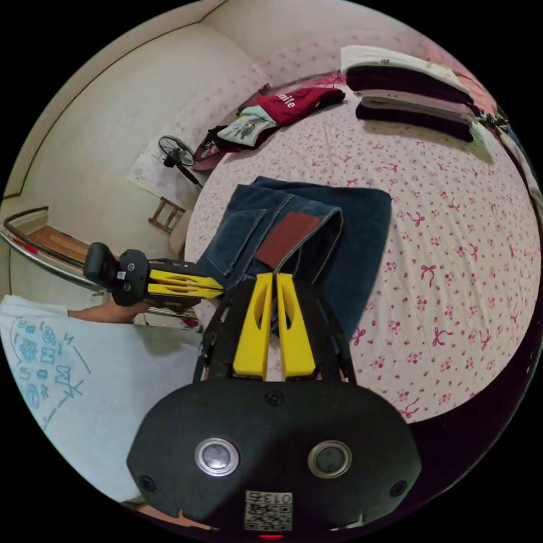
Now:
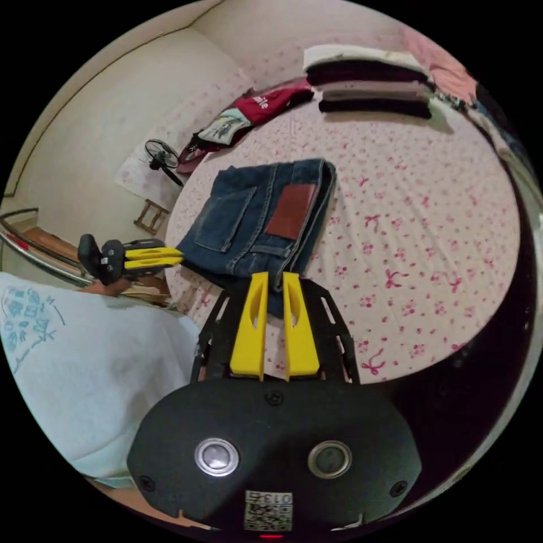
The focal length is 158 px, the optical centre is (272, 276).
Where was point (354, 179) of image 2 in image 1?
[409, 214]
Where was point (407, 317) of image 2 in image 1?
[442, 371]
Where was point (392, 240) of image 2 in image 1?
[443, 296]
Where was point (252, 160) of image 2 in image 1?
[284, 169]
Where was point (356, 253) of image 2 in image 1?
[410, 307]
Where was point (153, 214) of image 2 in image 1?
[168, 212]
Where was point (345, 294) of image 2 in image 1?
[394, 349]
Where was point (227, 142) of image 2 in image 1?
[251, 143]
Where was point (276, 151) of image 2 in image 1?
[313, 161]
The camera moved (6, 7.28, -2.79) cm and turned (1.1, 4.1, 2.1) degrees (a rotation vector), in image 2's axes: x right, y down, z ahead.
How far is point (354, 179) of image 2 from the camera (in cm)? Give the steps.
Match in image 1: (409, 214)
Lens distortion: too large to triangulate
Estimated depth ≈ 24.0 cm
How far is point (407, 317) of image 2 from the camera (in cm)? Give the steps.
Match in image 1: (442, 371)
Lens distortion: too large to triangulate
Estimated depth ≈ 15.3 cm
